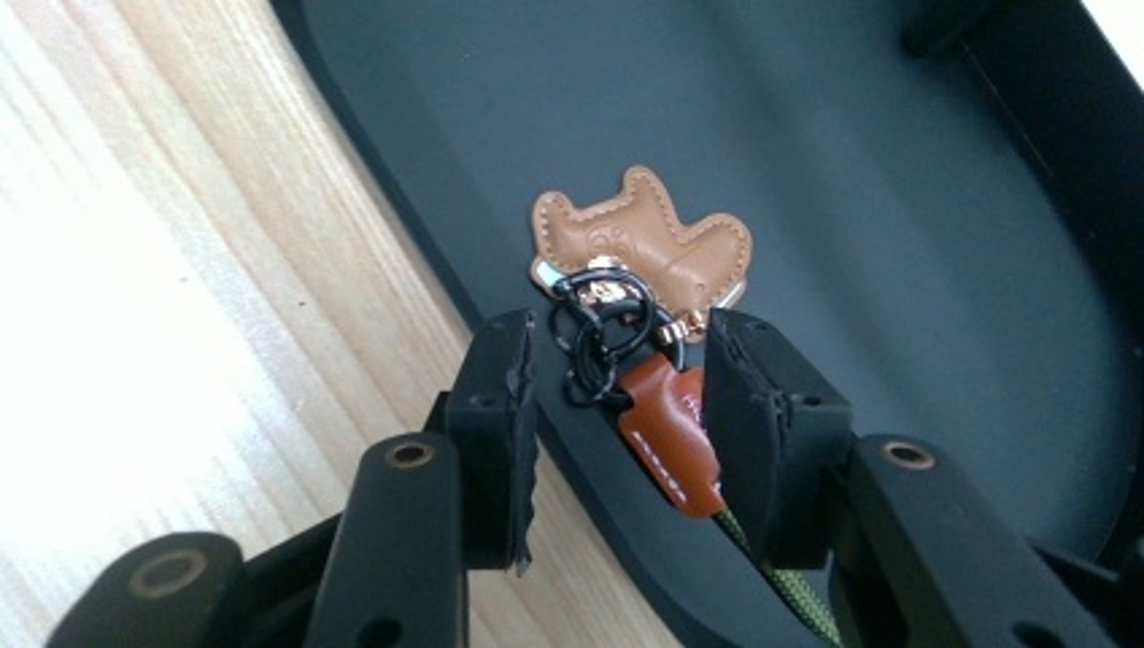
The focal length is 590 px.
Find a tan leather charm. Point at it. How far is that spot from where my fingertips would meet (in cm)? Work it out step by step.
Where the fingertips would meet: at (617, 357), depth ≈ 11.2 cm
Tan leather charm: at (662, 425), depth ≈ 13.3 cm
Forward = object depth - fingertip depth = 13.3 - 11.2 = 2.1 cm
Right of the fingertips ≈ 1.2 cm
Down from the fingertips ≈ 1.7 cm
Distance = √(forward² + right² + down²) = √(2.1² + 1.2² + 1.7²) = 3.0 cm
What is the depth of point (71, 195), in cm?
15.2
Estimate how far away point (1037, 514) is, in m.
0.15
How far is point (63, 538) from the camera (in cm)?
14.8
